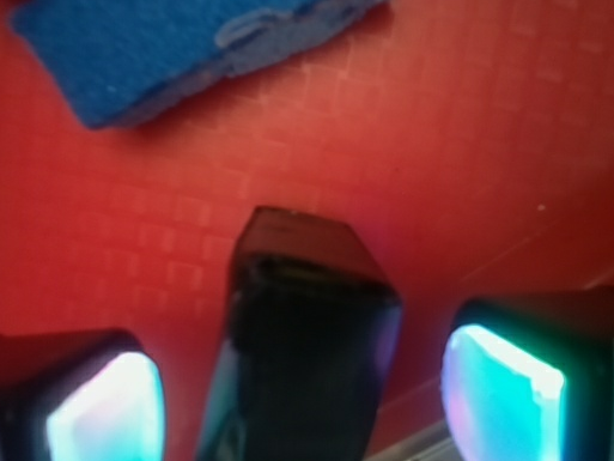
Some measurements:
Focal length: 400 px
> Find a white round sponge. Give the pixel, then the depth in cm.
No white round sponge in this image.
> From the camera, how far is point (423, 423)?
9.1 cm.
